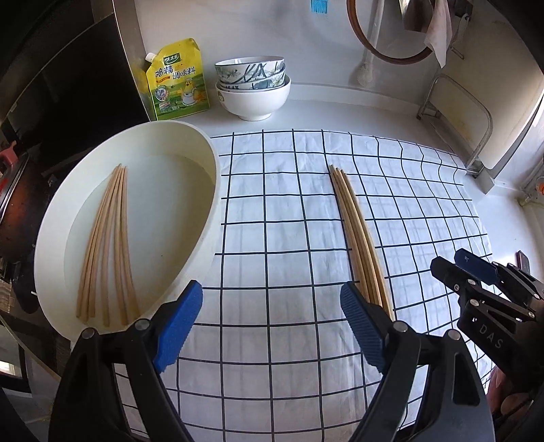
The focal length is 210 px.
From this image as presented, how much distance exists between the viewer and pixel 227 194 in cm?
26.5

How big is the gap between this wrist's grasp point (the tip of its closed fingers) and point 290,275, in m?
0.084

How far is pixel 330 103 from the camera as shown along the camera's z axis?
398 mm

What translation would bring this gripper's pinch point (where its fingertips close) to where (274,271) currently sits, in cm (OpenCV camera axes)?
(0.3, 1.0, 8.3)

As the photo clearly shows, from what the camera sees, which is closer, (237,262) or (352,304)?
(352,304)

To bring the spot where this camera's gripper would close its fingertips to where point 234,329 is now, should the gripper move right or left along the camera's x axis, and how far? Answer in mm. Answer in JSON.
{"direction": "left", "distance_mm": 36}

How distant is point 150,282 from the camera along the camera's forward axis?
0.596 ft

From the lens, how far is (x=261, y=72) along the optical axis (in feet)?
0.812

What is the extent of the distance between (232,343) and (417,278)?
0.224 metres

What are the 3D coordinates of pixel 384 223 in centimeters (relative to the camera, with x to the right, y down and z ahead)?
(14.7, -0.6, 24.2)

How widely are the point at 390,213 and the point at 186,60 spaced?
464mm

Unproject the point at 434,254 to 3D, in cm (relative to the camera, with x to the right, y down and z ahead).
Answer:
(22.3, 3.6, 21.9)

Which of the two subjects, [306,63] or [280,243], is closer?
[280,243]

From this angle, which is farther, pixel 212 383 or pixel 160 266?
pixel 160 266

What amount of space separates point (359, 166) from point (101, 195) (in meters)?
0.403

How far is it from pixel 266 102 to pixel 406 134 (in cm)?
31.5

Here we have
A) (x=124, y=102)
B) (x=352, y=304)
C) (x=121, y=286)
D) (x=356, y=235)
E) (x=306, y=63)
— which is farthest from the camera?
(x=306, y=63)

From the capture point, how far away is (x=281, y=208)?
25.1 centimetres

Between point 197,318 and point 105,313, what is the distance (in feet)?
0.361

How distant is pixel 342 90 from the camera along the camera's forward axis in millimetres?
375

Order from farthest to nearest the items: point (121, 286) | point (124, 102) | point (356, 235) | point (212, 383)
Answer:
point (124, 102) → point (356, 235) → point (121, 286) → point (212, 383)

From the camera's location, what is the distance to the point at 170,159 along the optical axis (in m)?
0.266

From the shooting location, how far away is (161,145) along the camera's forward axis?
25.9 centimetres

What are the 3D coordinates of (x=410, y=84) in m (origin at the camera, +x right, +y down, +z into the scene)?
(0.343, -0.354, 0.334)

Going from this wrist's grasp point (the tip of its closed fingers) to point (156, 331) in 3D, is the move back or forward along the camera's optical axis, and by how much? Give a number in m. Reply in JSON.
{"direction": "back", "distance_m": 0.062}

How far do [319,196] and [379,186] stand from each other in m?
0.101

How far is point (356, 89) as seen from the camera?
0.376 m
